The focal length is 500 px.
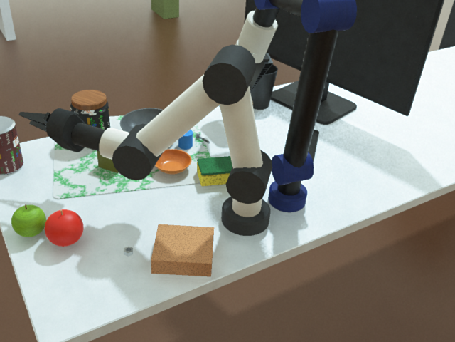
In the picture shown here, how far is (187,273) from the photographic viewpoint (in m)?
0.89

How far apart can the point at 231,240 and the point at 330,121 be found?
0.55m

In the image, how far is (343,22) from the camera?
80.3cm

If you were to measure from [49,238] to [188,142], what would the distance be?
426mm

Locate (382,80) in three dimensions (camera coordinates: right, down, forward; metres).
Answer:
(0.392, -0.230, 1.271)

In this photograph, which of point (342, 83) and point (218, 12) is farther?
point (218, 12)

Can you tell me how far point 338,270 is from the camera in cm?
204.8

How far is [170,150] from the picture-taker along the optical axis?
117.4cm

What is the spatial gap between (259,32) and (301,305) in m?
1.16

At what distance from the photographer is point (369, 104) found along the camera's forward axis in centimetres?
148.0

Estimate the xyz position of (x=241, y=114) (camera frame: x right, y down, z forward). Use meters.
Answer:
(0.024, -0.097, 0.861)

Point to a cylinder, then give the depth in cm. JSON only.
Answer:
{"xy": [186, 140], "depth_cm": 120.8}

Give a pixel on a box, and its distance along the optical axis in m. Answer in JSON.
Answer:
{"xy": [183, 250], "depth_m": 0.900}

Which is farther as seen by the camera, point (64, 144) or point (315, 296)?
point (315, 296)

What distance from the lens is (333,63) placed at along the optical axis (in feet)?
4.46

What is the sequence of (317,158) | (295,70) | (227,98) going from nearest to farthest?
1. (227,98)
2. (317,158)
3. (295,70)

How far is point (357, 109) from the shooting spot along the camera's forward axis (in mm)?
1450

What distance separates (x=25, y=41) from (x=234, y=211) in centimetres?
333.4

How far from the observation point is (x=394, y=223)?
90.87 inches
